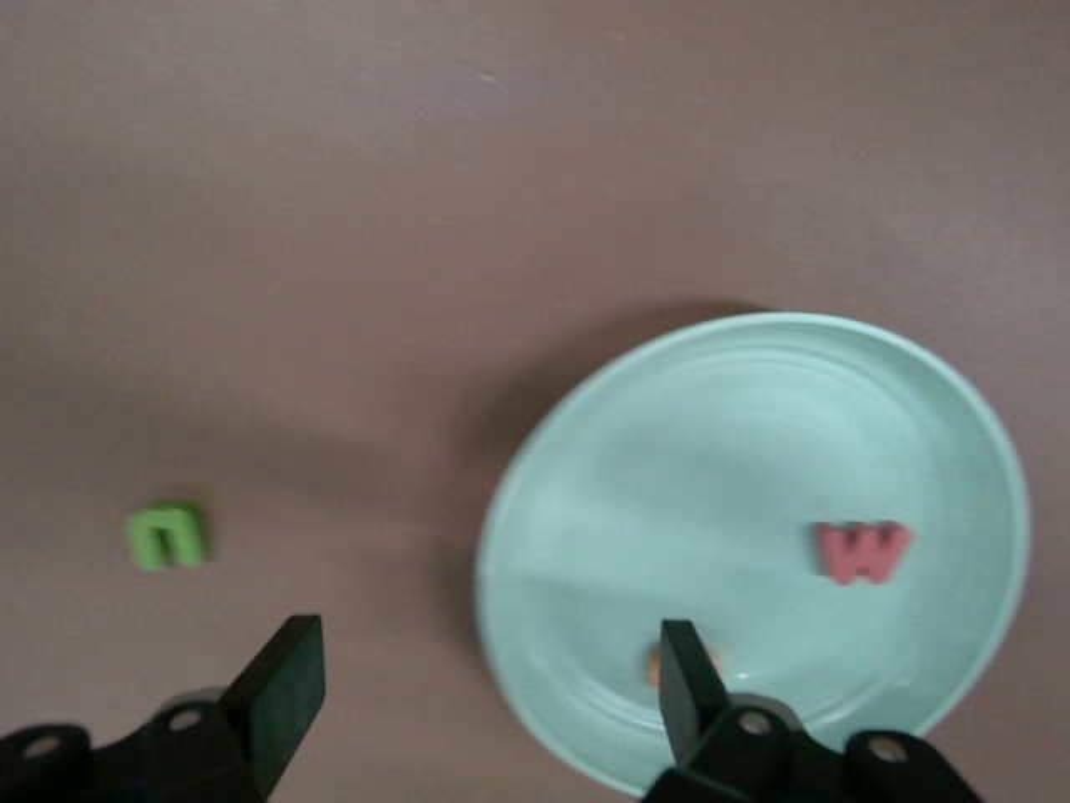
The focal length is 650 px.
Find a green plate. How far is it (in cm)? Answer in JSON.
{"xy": [666, 494], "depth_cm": 24.1}
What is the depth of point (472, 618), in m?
0.258
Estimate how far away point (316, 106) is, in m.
0.208
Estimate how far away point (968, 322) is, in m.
0.236
